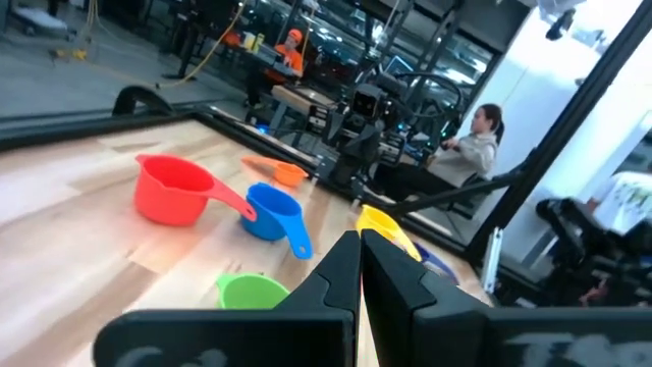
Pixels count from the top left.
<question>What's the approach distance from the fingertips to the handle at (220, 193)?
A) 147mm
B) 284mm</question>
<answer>B) 284mm</answer>
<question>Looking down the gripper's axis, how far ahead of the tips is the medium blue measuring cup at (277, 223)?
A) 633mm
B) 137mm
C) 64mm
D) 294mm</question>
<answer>D) 294mm</answer>
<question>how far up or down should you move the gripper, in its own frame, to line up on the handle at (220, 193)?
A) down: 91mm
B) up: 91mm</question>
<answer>A) down: 91mm</answer>
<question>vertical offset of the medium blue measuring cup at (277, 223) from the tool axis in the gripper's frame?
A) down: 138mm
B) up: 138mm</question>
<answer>A) down: 138mm</answer>
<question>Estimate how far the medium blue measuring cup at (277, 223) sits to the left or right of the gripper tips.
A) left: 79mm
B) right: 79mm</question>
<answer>A) left: 79mm</answer>
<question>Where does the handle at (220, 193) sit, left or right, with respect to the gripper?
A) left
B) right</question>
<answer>A) left</answer>
